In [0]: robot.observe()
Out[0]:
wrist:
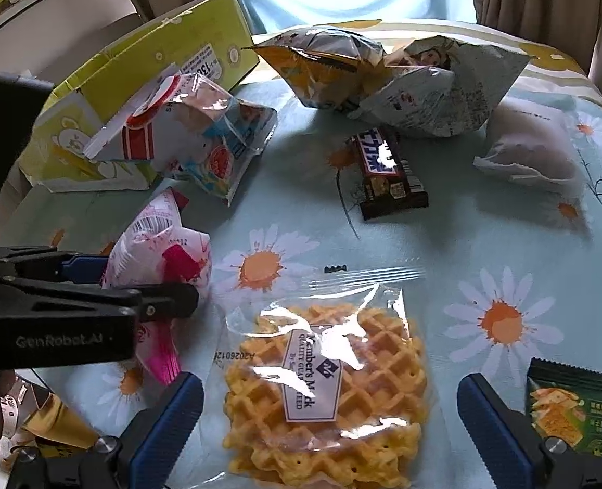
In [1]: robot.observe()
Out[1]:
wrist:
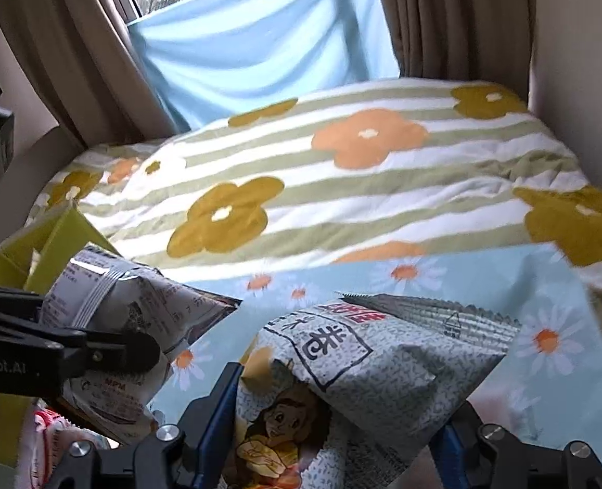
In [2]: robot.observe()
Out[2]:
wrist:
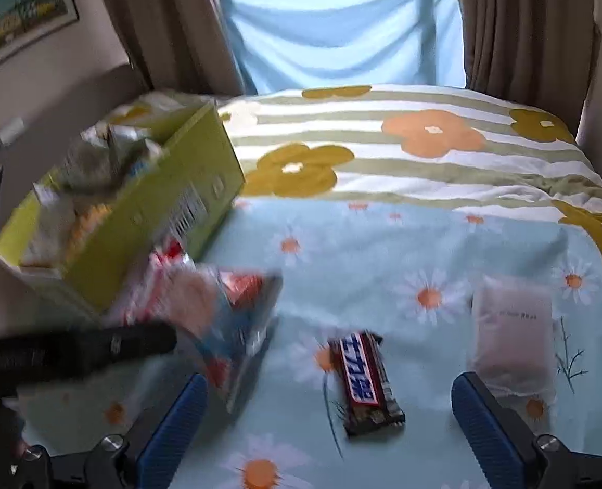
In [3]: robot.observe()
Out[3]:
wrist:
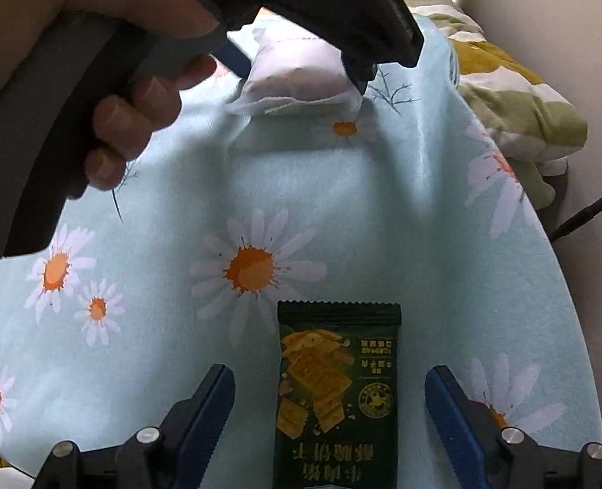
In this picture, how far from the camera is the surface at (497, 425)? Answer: 2.5in
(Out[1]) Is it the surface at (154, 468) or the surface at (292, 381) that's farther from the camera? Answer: the surface at (292, 381)
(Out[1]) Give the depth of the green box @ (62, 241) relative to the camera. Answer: 9.1in
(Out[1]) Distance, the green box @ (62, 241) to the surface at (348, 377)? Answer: 11.0in
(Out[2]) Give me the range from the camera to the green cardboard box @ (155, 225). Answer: 10.4in
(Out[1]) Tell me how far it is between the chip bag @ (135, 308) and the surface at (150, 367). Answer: 1.2in
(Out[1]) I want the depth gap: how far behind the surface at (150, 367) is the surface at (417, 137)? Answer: 22.3in
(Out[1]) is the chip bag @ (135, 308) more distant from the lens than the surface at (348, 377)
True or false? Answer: true
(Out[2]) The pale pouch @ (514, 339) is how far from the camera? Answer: 6.8in
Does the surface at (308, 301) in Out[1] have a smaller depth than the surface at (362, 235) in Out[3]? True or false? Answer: false
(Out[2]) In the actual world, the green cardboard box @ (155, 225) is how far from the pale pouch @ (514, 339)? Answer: 11.7in
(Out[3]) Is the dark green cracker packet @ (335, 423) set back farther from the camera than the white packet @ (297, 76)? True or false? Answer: false
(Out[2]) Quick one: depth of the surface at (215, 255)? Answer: 13.4in
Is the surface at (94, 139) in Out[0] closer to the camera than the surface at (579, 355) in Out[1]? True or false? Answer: false
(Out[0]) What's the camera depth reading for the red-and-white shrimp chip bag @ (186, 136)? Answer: 8.0in
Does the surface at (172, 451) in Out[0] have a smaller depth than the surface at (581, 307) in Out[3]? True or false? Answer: true
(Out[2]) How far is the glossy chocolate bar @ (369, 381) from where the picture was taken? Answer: 7.6in
